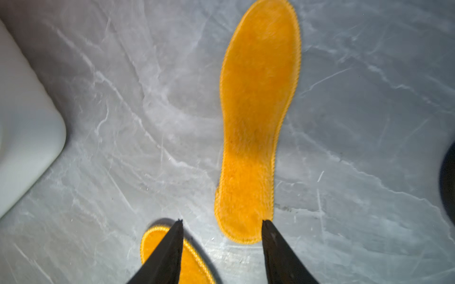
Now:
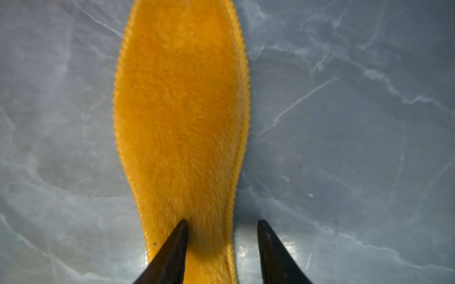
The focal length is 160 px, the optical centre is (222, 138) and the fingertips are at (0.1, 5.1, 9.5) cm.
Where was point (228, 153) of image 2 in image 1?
[283, 98]
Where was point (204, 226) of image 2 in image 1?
[263, 135]
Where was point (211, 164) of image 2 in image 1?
[273, 102]
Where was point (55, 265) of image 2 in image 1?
[163, 154]
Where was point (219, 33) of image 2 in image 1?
[288, 34]
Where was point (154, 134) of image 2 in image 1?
[243, 82]
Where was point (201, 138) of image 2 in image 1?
[269, 87]
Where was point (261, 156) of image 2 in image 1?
[300, 106]
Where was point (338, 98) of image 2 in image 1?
[351, 79]
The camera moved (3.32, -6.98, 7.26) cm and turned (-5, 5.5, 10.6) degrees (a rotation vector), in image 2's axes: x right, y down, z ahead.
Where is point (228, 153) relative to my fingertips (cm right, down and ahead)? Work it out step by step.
Same point in image 1: (283, 98)
Lens distortion: small
Corrected for the turn = (283, 98) rotated by (5, -5.5, -10.6) degrees = (258, 75)
Shift in y = 75 - 153 = -78 px
Pixels from centre = 75 - 138 = -63 px
Depth = (focal length × move down - pixels from centre × move ahead) / shift = (160 × (-6.98) - (-63) × 7.26) / (-78) = (-1116.8 - (-457.38)) / (-78) = -659.42 / (-78) = 8.5 cm
Right of the camera = (x - centre x) × depth / focal length = (228 - 222) × 8.5 / 160 = 0.3 cm
Down from the camera = (y - centre y) × depth / focal length = (153 - 138) × 8.5 / 160 = 0.8 cm
Offset = (right, down, depth) - fingertips = (0.3, 0.8, 8.5) - (0.1, 5.1, 9.5) = (0.2, -4.3, -1.0) cm
Would closing now pinch that exact spot? no
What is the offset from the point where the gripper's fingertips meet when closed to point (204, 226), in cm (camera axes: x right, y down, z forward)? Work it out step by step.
Same point in image 1: (263, 135)
Lens distortion: small
Corrected for the turn = (263, 135) rotated by (5, -5.5, -10.6) degrees = (245, 115)
Shift in y = 115 - 226 = -111 px
Pixels from centre = 115 - 138 = -23 px
Depth = (focal length × move down - pixels from centre × move ahead) / shift = (160 × (-6.98) - (-23) × 7.26) / (-111) = (-1116.8 - (-166.98)) / (-111) = -949.82 / (-111) = 8.6 cm
Right of the camera ≈ -1.0 cm
Down from the camera ≈ 4.4 cm
Offset = (right, down, depth) - fingertips = (-1.0, 4.4, 8.6) - (0.1, 5.1, 9.5) = (-1.1, -0.7, -0.9) cm
Would closing now pinch that exact spot? maybe
